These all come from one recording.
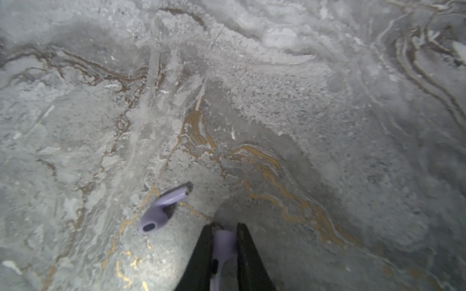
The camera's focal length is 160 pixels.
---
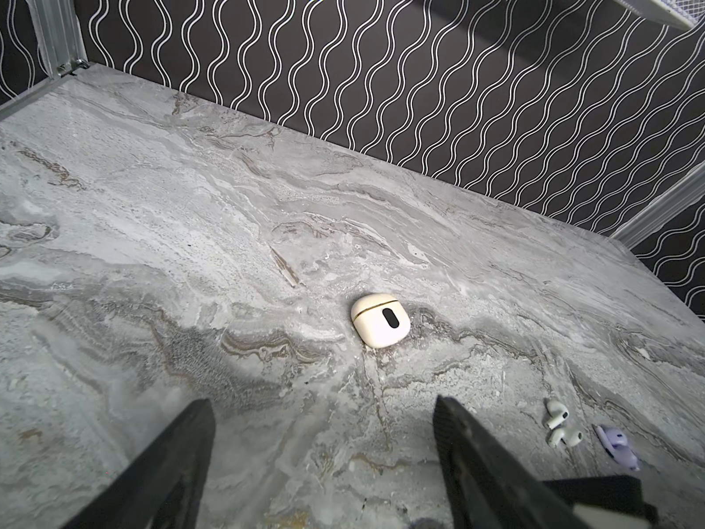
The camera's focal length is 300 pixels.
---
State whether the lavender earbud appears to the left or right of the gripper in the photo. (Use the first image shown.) Left.
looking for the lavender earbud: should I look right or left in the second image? Right.
